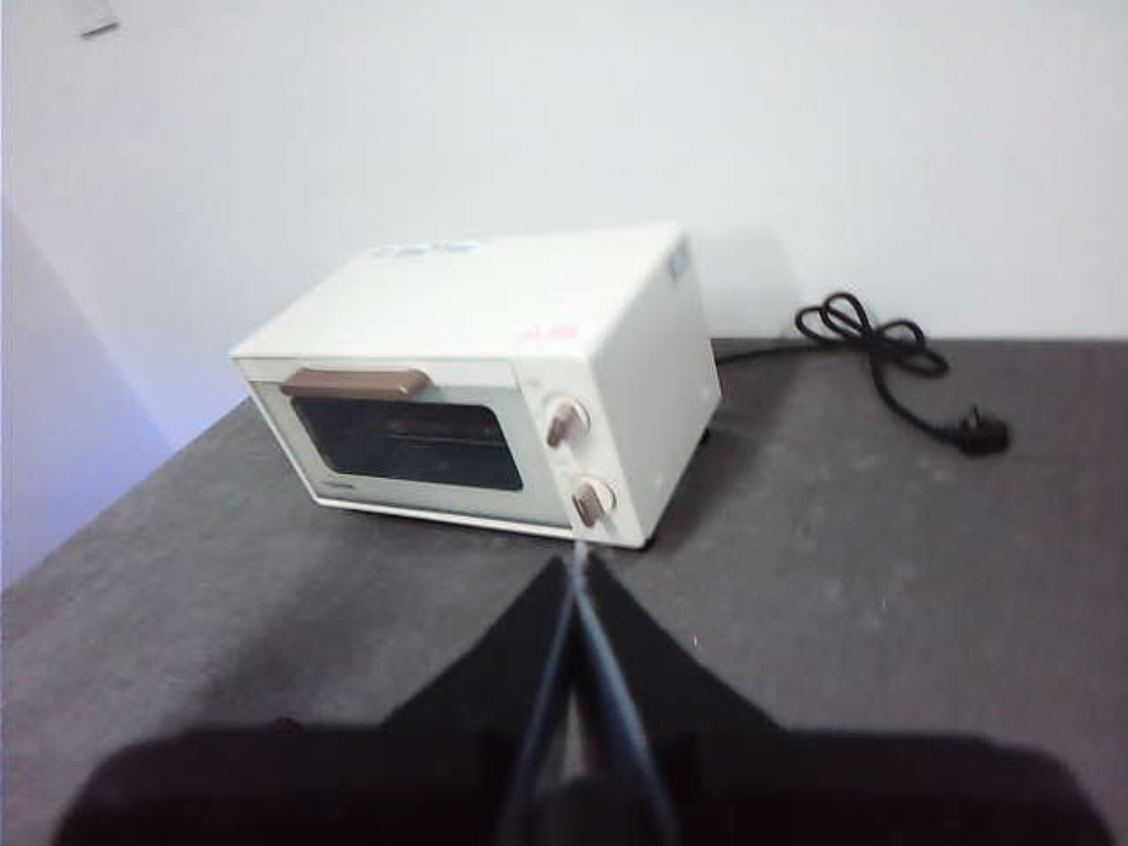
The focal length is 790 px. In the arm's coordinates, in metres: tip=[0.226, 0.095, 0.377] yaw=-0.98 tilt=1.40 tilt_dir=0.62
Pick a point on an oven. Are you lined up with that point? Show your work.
Oven: at (503, 378)
Spot straight below the gripper: below the image
Gap right in the image ≈ -0.084 m
Gap up in the image ≈ 0.399 m
Image right, in the arm's axes = (cos(yaw), sin(yaw)) = (cos(-0.98), sin(-0.98)) = (0.557, -0.830)
Image up, in the arm's axes = (-sin(yaw), cos(yaw)) = (0.830, 0.557)
Move = gap right × image right + gap up × image up = -0.084 × (0.557, -0.830) + 0.399 × (0.830, 0.557) = (0.284, 0.292) m
Goal = tip + move = (0.226, 0.095) + (0.284, 0.292) = (0.510, 0.387) m
Distance to move = √(0.284² + 0.292²) = 0.407 m
Lined up (within 0.02 m)? 0.407 ≥ 0.02, so no
